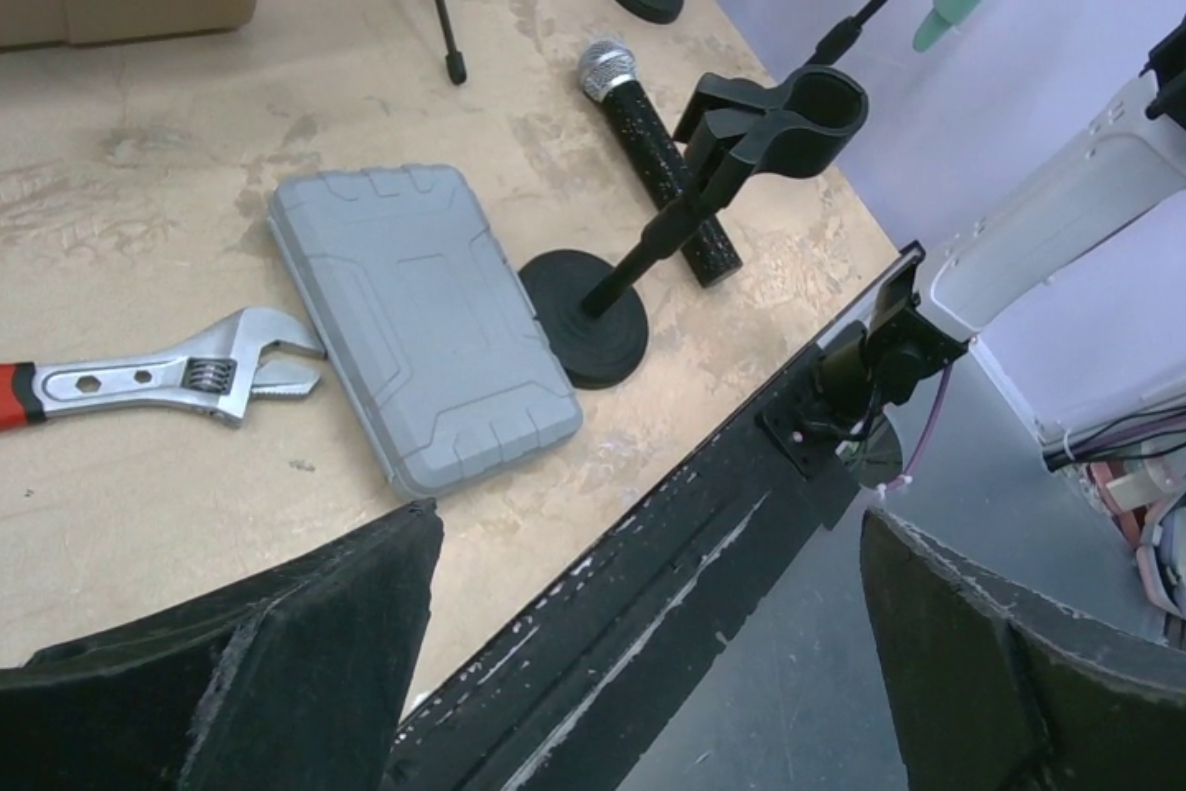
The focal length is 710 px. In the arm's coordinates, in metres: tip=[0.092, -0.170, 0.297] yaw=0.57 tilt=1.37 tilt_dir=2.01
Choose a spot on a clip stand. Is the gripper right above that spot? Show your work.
Clip stand: at (778, 131)
Where the gripper would land: (371, 670)
Offset right in the image ≈ 0.095 m
Offset up in the image ≈ 0.226 m
Image right, in the arm's axes = (cos(yaw), sin(yaw)) = (cos(0.57), sin(0.57)) = (0.842, 0.540)
Image up, in the arm's axes = (-sin(yaw), cos(yaw)) = (-0.540, 0.842)
Move = offset right · image right + offset up · image up = 0.095 · (0.842, 0.540) + 0.226 · (-0.540, 0.842) = (-0.042, 0.242) m
Goal = tip + move = (0.092, -0.170) + (-0.042, 0.242) = (0.050, 0.072) m
Distance to move = √((-0.042)² + 0.242²) = 0.246 m
Lined up (within 0.02 m)? 0.246 ≥ 0.02, so no
